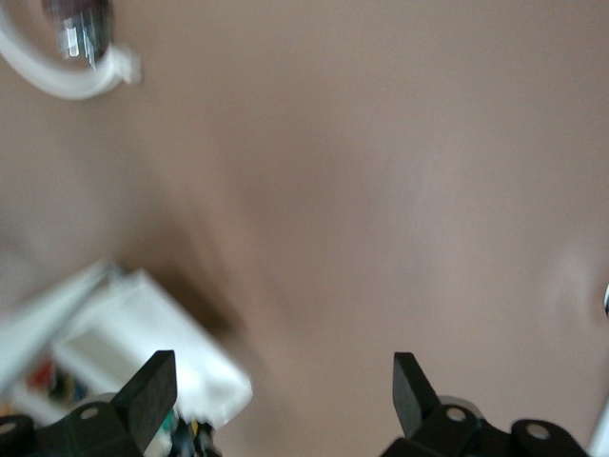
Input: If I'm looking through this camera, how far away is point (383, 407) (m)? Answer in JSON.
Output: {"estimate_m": 0.705}
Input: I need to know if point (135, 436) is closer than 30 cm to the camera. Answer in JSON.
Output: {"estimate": true}
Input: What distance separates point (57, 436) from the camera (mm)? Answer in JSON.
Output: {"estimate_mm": 100}
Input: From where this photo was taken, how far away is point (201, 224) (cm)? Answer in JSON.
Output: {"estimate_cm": 53.1}
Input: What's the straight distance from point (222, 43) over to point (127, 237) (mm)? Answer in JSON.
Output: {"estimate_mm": 333}
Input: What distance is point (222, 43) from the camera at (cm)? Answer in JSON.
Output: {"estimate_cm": 39.0}
